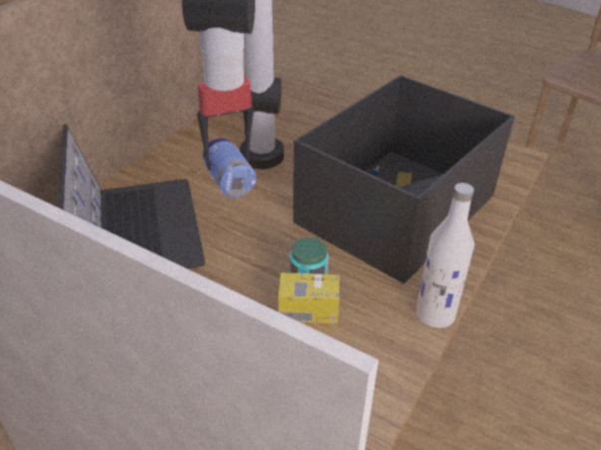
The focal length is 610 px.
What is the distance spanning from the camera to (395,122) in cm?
156.9

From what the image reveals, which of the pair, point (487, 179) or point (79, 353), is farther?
point (487, 179)

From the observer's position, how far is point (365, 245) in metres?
1.271

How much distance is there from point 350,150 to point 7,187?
81.9cm

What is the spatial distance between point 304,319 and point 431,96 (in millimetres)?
646

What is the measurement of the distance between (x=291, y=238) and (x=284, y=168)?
0.273 metres

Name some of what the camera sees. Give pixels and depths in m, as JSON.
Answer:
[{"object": "laptop", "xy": [132, 209], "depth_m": 1.407}, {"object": "bottle", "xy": [447, 263], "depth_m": 1.060}, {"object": "box", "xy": [309, 297], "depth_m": 1.126}, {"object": "jar", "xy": [230, 168], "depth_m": 1.047}]

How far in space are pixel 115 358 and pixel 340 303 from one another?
461 millimetres

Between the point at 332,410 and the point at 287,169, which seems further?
the point at 287,169

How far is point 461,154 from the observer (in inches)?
58.44

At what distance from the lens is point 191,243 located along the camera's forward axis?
51.99 inches

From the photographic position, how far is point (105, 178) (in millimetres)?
1514

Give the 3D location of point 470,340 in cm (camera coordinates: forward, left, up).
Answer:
(196.0, -54.5, -37.1)

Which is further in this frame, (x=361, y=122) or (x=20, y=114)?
(x=361, y=122)

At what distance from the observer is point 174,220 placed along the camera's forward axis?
138.1cm

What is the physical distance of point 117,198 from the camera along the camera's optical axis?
1.438 meters

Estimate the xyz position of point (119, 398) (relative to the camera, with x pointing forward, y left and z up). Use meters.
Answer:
(1.004, 0.296, -0.283)

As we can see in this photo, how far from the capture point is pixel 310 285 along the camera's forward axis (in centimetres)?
114.9
